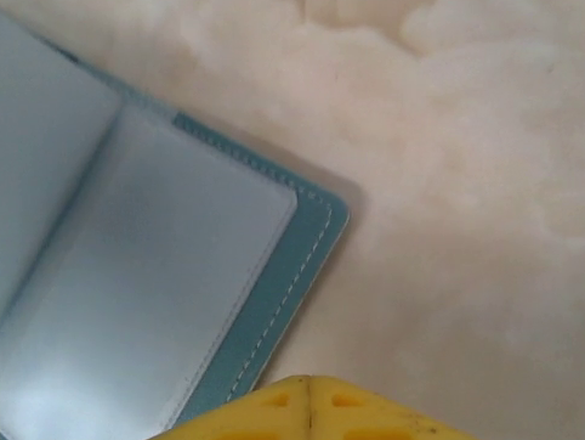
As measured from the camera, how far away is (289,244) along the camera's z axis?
4.55 inches

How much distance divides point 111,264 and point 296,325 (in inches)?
2.05

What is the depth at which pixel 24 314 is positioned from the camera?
0.14 meters

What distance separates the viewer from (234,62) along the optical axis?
0.451 feet

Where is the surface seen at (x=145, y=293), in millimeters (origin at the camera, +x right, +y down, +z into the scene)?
(-38, 19, 125)

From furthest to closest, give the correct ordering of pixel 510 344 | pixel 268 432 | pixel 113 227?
pixel 113 227
pixel 510 344
pixel 268 432

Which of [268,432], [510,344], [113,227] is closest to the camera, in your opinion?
[268,432]

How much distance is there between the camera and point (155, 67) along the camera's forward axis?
0.475ft

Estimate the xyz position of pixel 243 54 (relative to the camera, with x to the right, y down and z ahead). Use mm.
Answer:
(-14, -47, 137)

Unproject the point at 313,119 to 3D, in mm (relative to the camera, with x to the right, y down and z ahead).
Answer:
(6, -27, 128)

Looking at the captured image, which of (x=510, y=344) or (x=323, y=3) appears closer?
(x=510, y=344)

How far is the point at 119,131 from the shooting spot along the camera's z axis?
134 mm

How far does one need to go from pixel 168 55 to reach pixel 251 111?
0.03m

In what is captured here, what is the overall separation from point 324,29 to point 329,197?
0.05 m

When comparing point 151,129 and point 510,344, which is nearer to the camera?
point 510,344

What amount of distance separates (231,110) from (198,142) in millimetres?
16

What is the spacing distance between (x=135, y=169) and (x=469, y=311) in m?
0.09

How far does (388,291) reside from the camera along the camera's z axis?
11.6 centimetres

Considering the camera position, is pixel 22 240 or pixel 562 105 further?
pixel 22 240

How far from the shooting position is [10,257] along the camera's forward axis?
13.4 centimetres

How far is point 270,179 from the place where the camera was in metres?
0.12

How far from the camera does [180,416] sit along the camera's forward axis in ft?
0.39

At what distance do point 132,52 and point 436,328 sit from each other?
0.12 metres
